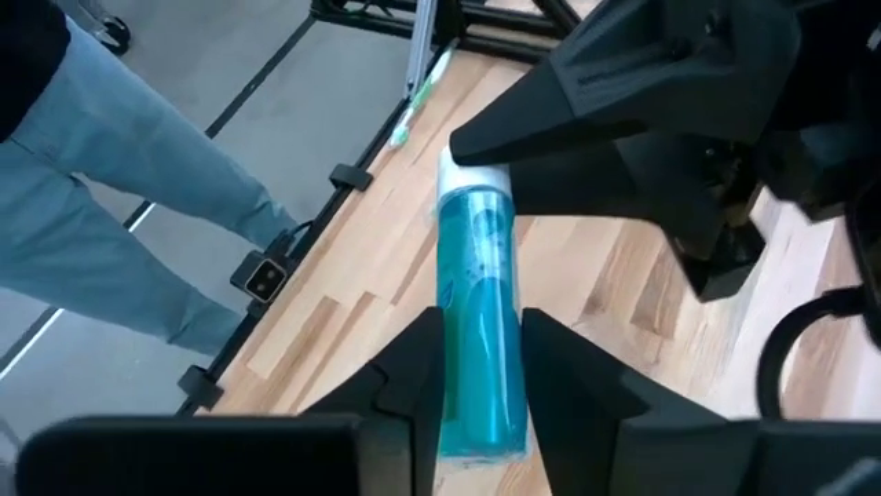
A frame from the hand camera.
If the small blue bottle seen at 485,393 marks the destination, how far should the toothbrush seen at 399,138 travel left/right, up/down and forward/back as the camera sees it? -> 6.3 centimeters right, 17.6 centimeters down, 49.5 centimeters back
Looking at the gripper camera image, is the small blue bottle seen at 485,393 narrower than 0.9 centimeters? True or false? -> false
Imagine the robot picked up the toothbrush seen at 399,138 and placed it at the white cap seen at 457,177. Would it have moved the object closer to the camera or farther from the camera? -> closer
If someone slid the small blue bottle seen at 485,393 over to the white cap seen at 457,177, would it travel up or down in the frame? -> up
